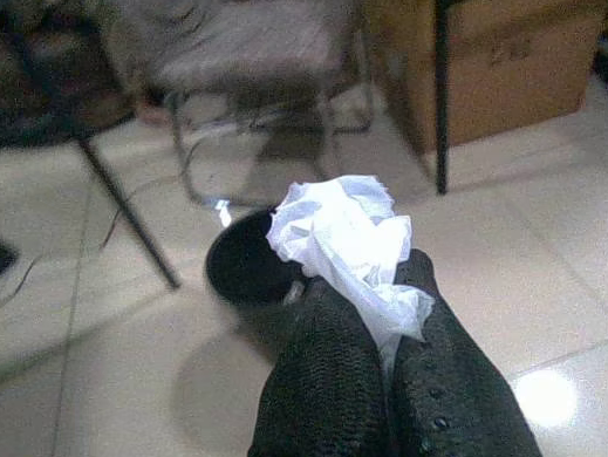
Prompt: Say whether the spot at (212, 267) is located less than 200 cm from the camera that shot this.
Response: yes

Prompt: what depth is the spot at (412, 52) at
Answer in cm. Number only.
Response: 114.3

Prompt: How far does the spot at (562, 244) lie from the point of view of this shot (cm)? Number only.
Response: 98.7

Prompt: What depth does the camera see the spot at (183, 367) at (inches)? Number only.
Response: 38.3

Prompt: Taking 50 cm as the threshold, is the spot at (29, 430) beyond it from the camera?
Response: yes

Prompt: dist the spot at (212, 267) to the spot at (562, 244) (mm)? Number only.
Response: 733

